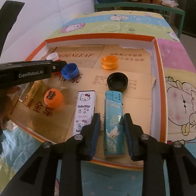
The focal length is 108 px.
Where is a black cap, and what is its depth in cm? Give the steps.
Pixel: (117, 81)
Endpoints: (106, 79), (128, 83)
Apparent size = sqrt((128 - 106)**2 + (83 - 79)**2) = 22 px
Actual size ~ 3.1 cm
Depth = focal length * actual size / apparent size = 108 * 3.1 / 22 = 15.2 cm
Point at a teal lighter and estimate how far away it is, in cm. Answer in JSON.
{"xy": [113, 122], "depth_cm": 11.7}
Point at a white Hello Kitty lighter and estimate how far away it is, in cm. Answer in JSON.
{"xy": [84, 112], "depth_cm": 12.7}
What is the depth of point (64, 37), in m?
0.237
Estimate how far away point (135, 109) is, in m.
0.137
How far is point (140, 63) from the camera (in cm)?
18.7
